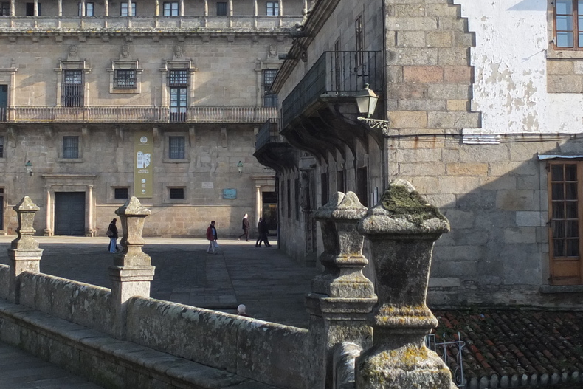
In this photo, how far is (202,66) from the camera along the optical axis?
4012cm

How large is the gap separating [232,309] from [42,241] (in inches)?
868

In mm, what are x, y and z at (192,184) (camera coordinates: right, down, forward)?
(-4762, -517, 39571)

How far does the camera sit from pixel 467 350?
11.9 m

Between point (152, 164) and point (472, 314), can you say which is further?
point (152, 164)

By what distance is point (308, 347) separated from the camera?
21.8ft

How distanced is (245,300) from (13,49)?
27.9 m

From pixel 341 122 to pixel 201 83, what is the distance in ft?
83.7

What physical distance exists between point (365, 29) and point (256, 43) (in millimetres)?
25276

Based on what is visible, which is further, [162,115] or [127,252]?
[162,115]

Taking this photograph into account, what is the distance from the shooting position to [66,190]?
130 ft

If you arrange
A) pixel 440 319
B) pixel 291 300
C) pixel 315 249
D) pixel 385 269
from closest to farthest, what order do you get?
pixel 385 269 < pixel 440 319 < pixel 291 300 < pixel 315 249

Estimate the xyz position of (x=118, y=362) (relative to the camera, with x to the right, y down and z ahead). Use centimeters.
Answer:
(-182, 176, 883)

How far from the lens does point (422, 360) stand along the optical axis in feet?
13.0

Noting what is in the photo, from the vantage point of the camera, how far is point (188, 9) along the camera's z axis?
41.2 meters

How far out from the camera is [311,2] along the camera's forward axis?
132 feet

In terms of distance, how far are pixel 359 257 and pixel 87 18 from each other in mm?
36648

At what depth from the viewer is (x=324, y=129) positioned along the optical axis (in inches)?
698

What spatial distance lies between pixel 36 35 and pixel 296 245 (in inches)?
802

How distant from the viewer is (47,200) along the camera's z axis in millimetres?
39420

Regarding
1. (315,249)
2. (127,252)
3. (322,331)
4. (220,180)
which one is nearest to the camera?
(322,331)

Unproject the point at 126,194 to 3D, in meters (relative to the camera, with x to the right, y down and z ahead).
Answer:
(-7.91, -0.02, 39.56)

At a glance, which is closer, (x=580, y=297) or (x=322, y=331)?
(x=322, y=331)
